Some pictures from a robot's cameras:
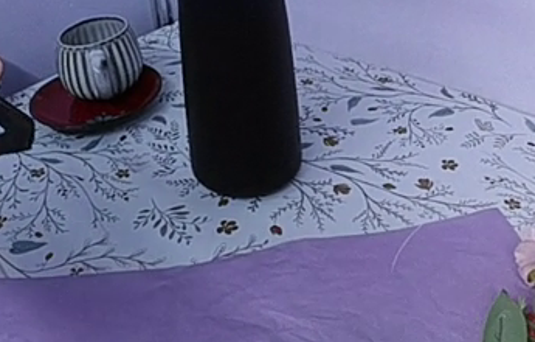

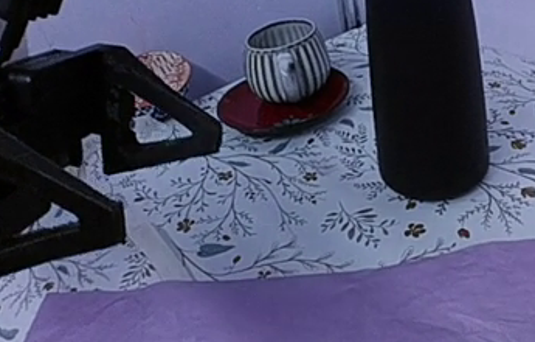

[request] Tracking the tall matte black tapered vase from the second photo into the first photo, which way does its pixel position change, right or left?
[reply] Left
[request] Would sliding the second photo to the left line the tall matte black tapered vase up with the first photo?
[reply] Yes
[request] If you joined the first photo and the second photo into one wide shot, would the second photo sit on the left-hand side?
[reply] Yes
